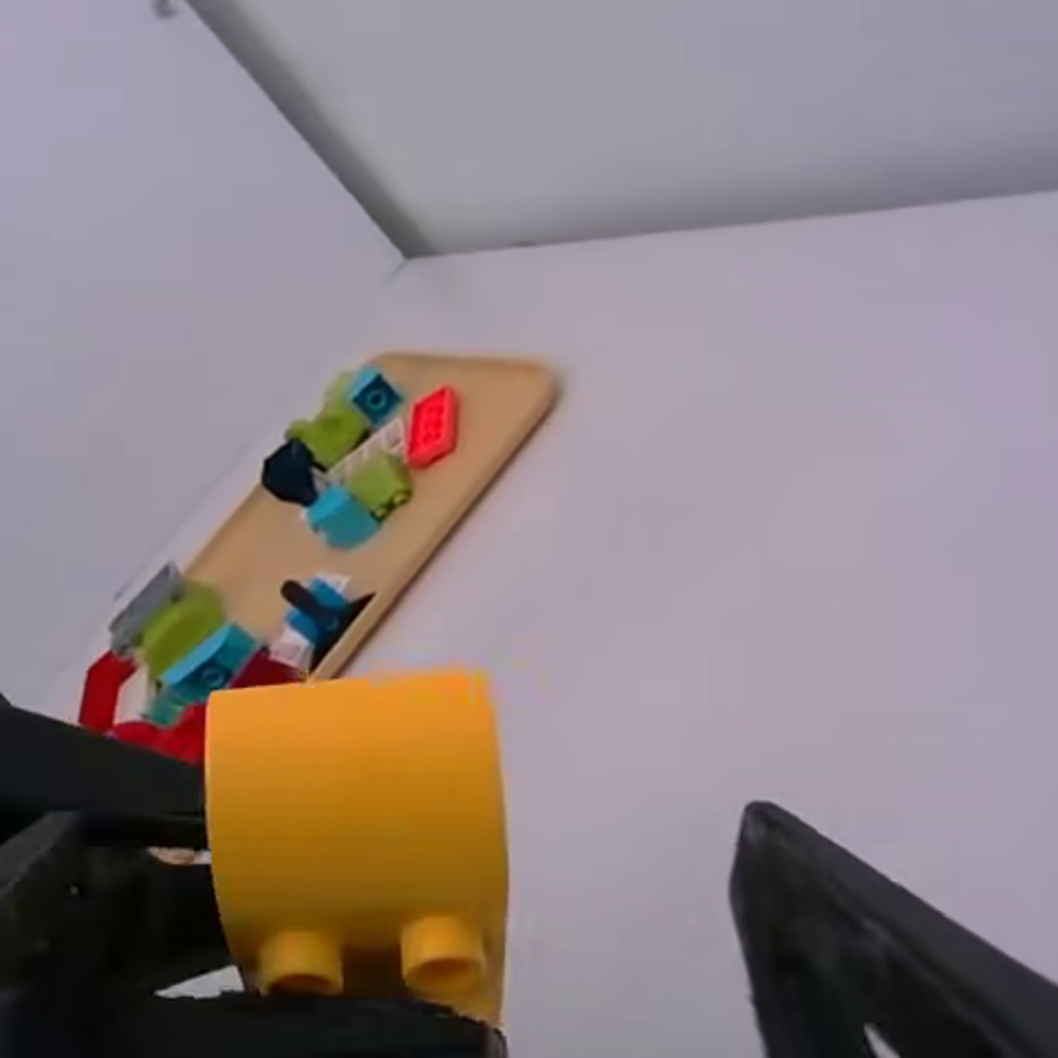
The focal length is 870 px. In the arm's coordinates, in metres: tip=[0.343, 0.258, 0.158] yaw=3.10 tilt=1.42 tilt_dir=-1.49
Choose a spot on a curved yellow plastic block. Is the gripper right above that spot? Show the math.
Curved yellow plastic block: at (355, 796)
Where the gripper would land: (414, 856)
Error right in the picture ≈ 0.001 m
Error up in the picture ≈ 0.002 m
Picture right, in the arm's axes = (cos(yaw), sin(yaw)) = (cos(3.10), sin(3.10)) = (-0.999, 0.042)
Picture up, in the arm's axes = (-sin(yaw), cos(yaw)) = (-0.042, -0.999)
Move = error right × picture right + error up × picture up = 0.001 × (-0.999, 0.042) + 0.002 × (-0.042, -0.999) = (-0.001, -0.002) m
Target = tip + move = (0.343, 0.258) + (-0.001, -0.002) = (0.342, 0.256) m
Length of the move = √((-0.001)² + (-0.002)²) = 0.002 m
Lined up (within 0.02 m)? 0.002 < 0.02, so yes
